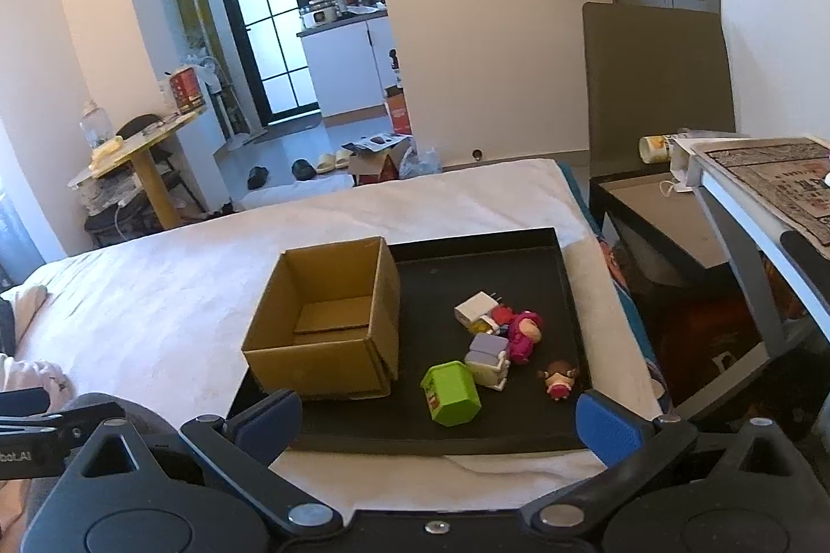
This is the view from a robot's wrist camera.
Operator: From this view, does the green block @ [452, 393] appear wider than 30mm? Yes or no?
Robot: Yes.
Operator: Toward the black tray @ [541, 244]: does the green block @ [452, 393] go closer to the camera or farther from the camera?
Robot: Farther.
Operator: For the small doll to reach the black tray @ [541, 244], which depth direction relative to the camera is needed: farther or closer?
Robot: Farther.
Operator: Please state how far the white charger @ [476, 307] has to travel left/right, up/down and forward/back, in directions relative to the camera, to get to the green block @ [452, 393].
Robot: Left by 34mm, down by 80mm and back by 127mm.
